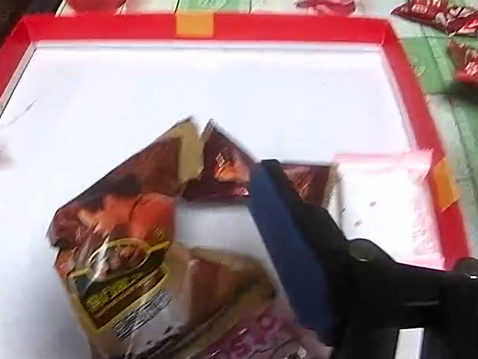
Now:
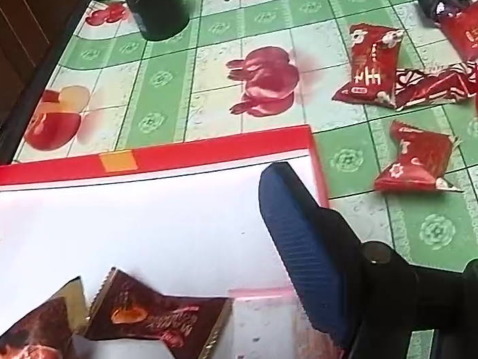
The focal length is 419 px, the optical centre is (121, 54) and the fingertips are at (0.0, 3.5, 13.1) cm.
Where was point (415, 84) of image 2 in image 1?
[466, 17]
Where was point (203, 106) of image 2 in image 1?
out of view
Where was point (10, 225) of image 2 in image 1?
[51, 83]
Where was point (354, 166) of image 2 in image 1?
[419, 71]
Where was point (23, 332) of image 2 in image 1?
[132, 178]
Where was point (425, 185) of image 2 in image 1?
out of view
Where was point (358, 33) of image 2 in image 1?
out of view
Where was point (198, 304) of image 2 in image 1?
[305, 166]
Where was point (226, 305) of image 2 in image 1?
[332, 171]
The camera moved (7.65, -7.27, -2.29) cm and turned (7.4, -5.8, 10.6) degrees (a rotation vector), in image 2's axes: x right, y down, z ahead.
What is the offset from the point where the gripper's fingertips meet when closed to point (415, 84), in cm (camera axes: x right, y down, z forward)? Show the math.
Match in image 1: (466, 17)
Lens distortion: too large to triangulate
Depth by eye ≈ 24.2 cm
Right of the camera ≈ 20.8 cm
Down from the camera ≈ 2.1 cm
Offset = (right, down, depth) − fingertips = (20.8, 2.1, 24.2) − (0.0, 3.5, 13.1) = (20.8, -1.4, 11.1) cm
Between the fingers? no
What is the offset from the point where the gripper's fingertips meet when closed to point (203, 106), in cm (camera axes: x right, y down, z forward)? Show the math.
Match in image 1: out of view, so can't triangulate
Depth by eye ≈ 34.1 cm
Right of the camera = (x − centre x) × depth ÷ focal length = (203 − 121) × 34.1 ÷ 419 = 6.7 cm
Down from the camera = (y − centre y) × depth ÷ focal length = (106 − 54) × 34.1 ÷ 419 = 4.2 cm
Offset = (right, down, depth) − fingertips = (6.7, 4.2, 34.1) − (0.0, 3.5, 13.1) = (6.7, 0.7, 21.0) cm
Between the fingers? no
